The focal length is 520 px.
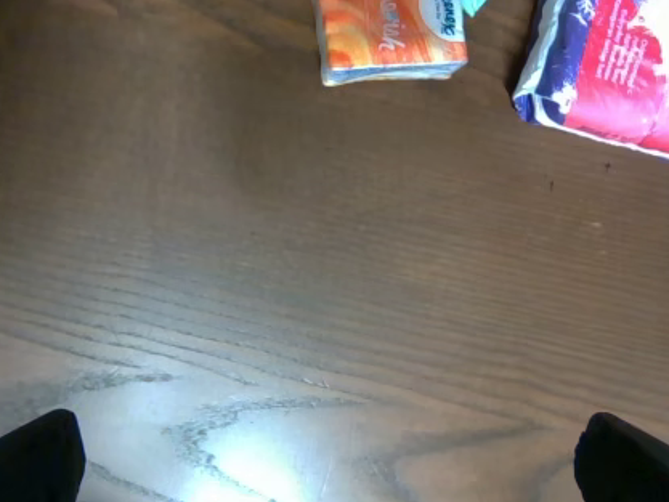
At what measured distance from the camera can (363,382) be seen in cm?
30.3

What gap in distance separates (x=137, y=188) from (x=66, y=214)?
0.039m

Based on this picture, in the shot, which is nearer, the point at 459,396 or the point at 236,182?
the point at 236,182

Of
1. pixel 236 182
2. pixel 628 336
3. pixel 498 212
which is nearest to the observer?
pixel 236 182

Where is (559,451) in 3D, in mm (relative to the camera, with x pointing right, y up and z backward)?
(141, -126, -326)

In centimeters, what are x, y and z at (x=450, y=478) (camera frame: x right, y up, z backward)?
(7.0, -13.9, -31.6)

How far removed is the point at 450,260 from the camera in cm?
30.4

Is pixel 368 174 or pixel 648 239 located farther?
pixel 648 239

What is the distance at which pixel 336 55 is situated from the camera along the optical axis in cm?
25.5

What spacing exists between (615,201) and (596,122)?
0.077m

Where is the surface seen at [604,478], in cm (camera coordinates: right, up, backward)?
(4.6, -3.9, -8.8)

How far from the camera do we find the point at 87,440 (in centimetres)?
28.1

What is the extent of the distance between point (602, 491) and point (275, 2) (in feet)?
0.881

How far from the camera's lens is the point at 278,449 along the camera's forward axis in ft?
0.978

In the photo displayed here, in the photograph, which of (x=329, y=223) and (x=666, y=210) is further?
(x=666, y=210)

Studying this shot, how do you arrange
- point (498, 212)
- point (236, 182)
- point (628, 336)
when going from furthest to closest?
point (628, 336) → point (498, 212) → point (236, 182)

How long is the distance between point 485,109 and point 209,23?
0.522 ft

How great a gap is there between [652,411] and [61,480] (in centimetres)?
35.6

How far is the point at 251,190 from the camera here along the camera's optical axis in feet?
0.931

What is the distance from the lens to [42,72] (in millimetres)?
263

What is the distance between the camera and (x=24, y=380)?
27.4 cm

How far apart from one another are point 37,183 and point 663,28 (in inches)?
12.55

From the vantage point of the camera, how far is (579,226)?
31.5cm
